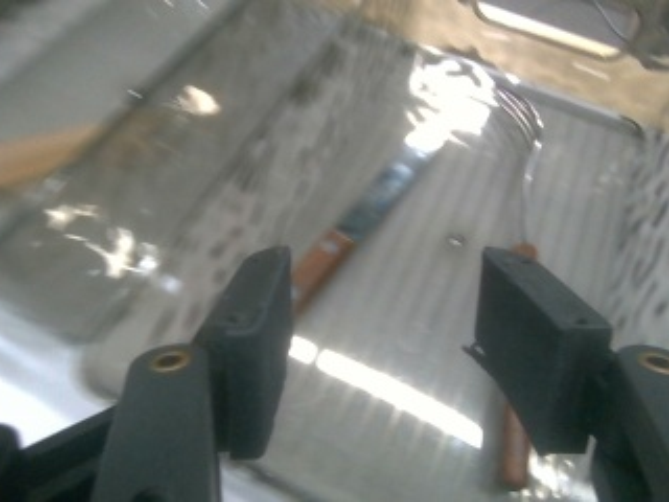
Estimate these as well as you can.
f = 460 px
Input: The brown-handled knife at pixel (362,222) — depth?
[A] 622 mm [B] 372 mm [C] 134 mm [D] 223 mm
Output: D
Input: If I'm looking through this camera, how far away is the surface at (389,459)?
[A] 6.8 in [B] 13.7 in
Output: A
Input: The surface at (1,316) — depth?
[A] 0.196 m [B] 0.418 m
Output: A
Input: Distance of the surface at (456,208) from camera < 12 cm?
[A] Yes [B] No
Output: B
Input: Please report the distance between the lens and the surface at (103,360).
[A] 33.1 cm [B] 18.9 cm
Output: B
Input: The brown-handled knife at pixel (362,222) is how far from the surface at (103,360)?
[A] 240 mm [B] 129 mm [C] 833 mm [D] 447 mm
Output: B
